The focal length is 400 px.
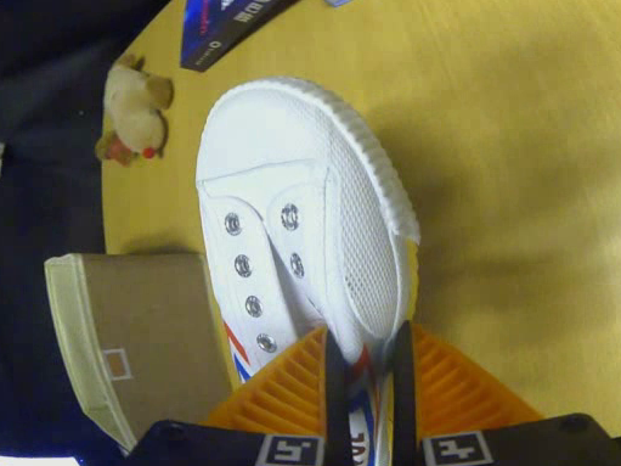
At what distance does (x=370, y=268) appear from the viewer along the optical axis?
0.412 feet

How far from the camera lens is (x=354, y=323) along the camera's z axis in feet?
0.42

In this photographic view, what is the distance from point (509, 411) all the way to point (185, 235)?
0.49 m

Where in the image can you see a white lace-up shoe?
(301,218)

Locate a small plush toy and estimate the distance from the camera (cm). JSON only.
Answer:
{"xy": [134, 110], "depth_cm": 55.0}

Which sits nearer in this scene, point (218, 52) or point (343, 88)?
point (343, 88)

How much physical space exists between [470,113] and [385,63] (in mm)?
100

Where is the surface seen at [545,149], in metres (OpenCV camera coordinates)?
(0.157, -0.061, 0.228)

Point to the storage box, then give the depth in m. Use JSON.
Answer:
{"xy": [137, 341], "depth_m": 0.390}

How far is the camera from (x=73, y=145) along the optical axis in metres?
1.03

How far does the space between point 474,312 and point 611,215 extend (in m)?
0.13

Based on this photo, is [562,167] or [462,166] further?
[462,166]

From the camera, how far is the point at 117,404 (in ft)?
1.14

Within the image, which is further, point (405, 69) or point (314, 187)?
point (405, 69)

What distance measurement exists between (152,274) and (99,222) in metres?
0.82

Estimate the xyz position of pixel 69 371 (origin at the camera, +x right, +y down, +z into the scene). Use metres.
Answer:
(-0.357, 0.245, 0.472)

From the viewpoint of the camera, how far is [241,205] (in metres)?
0.15

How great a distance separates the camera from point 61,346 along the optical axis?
1.565ft

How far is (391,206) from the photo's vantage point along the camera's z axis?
12.3 cm

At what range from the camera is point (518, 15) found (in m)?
0.23
